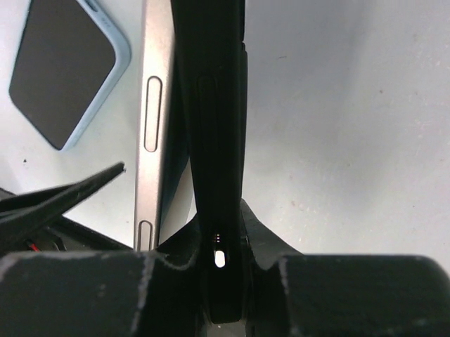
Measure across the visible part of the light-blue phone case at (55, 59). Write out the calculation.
Real size: about 8.5 cm
Endpoints: (21, 37), (107, 95)
Apparent size = sqrt((107 - 21)^2 + (95 - 37)^2) = 104 px
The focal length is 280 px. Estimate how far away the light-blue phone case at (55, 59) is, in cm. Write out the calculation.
Distance = focal length * real size / apparent size = 280 * 8.5 / 104 = 22.9 cm
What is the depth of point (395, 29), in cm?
12.1
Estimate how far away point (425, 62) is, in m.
0.12
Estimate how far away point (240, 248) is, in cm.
8.5
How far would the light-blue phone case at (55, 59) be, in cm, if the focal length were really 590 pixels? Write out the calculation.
Distance = focal length * real size / apparent size = 590 * 8.5 / 104 = 48.2 cm
